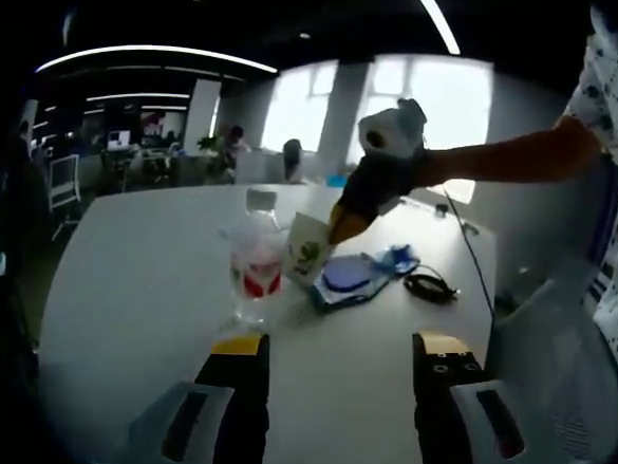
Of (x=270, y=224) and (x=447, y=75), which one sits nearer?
(x=270, y=224)

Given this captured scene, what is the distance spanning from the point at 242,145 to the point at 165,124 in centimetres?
401.0

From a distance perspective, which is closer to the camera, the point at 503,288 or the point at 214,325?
the point at 214,325

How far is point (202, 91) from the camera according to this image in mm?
4277

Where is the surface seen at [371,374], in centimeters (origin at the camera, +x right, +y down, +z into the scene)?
(7.1, 17.1, 22.2)

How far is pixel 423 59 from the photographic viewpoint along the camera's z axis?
1.992 metres

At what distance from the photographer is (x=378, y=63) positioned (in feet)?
8.086

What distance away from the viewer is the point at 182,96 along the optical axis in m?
4.417

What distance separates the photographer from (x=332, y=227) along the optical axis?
273mm

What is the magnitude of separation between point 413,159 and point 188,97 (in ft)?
20.872

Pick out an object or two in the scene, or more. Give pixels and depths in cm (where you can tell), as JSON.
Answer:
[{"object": "blue flat pack", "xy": [350, 277], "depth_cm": 41.9}, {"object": "clear water bottle", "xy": [255, 258]}, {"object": "coiled black cable", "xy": [431, 288]}, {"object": "white paper cup", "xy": [309, 251], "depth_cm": 26.8}, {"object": "white table", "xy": [133, 288]}, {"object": "thin cable", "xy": [471, 245]}]

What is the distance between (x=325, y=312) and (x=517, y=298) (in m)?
1.921

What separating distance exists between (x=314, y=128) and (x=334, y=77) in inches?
37.15

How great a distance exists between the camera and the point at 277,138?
4.064 meters

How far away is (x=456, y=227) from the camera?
1.181 meters

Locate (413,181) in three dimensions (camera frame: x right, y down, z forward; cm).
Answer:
(13.7, -6.9, 27.0)

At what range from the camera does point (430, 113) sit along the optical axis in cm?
212.0

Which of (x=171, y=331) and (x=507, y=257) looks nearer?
(x=171, y=331)
